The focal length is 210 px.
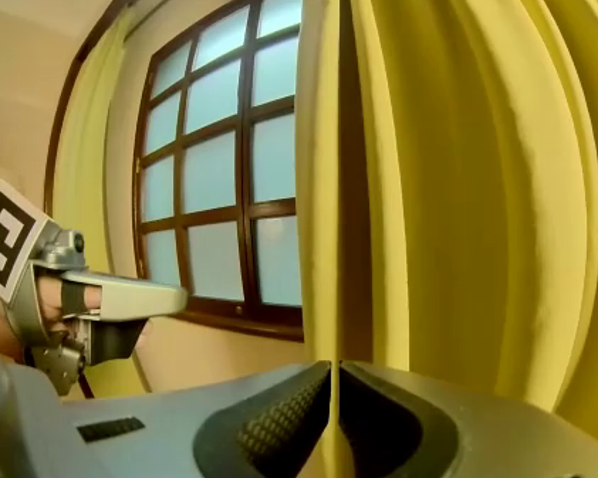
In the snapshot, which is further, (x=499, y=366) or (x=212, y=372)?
(x=212, y=372)

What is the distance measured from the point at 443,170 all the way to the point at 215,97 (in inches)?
27.08

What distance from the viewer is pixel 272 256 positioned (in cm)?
53.9

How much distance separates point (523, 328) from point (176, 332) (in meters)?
0.929

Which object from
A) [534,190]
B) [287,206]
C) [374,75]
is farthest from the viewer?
[287,206]

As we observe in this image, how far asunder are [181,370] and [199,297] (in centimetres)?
37.1

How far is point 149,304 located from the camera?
0.161m

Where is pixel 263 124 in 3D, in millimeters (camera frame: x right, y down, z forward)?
(-100, -301, 538)

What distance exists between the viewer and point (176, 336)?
0.711 m

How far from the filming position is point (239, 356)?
587 mm

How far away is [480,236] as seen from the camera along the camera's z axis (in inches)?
8.53

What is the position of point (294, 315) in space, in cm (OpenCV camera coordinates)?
(-1.4, 18.7, 50.8)

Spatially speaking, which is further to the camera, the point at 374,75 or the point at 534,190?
the point at 374,75

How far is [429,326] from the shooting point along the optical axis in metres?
0.261

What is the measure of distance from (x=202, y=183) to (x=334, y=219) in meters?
0.514

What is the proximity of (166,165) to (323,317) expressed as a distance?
759 mm

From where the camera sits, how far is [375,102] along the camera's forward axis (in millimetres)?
223

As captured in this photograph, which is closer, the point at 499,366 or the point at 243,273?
the point at 499,366

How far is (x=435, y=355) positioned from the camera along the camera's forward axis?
0.254 metres

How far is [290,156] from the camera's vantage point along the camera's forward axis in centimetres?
50.7

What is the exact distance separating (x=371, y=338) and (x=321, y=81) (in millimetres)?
365

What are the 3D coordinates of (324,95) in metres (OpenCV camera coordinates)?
(0.028, -0.193, 0.259)

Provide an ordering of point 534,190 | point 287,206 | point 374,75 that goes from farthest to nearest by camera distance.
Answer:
point 287,206 > point 374,75 > point 534,190
